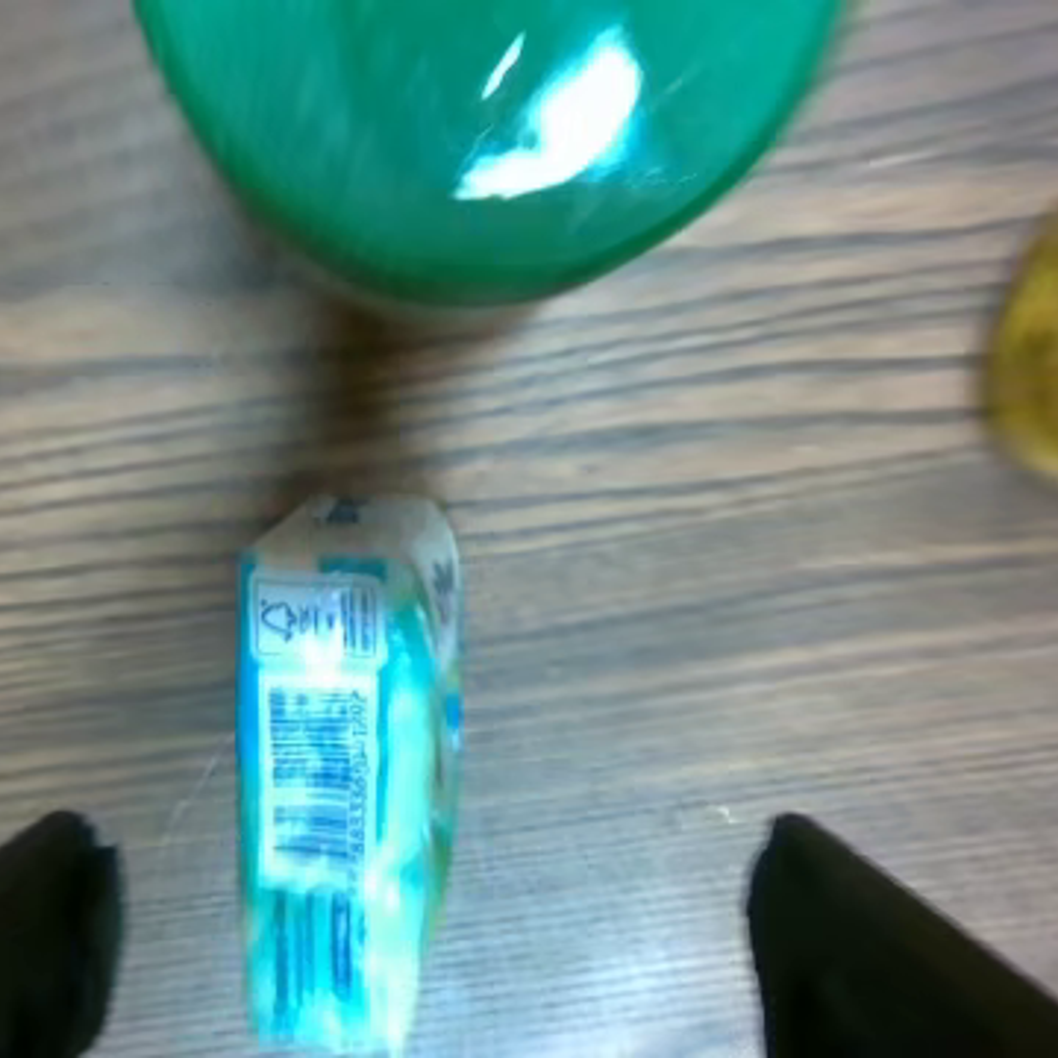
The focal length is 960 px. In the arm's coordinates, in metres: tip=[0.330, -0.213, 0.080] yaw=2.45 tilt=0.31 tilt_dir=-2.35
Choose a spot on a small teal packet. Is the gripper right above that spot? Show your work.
Small teal packet: pixel (351, 703)
Spot straight below the gripper: (387, 744)
Error right in the picture ≈ -0.006 m
Error up in the picture ≈ 0.006 m
Picture right, in the arm's axes = (cos(yaw), sin(yaw)) = (cos(2.45), sin(2.45)) = (-0.770, 0.638)
Picture up, in the arm's axes = (-sin(yaw), cos(yaw)) = (-0.638, -0.770)
Move = error right × picture right + error up × picture up = -0.006 × (-0.770, 0.638) + 0.006 × (-0.638, -0.770) = (0.001, -0.008) m
Target = tip + move = (0.330, -0.213) + (0.001, -0.008) = (0.331, -0.221) m
Length of the move = √(0.001² + (-0.008)²) = 0.008 m
Lined up (within 0.02 m)? 0.008 < 0.02, so yes
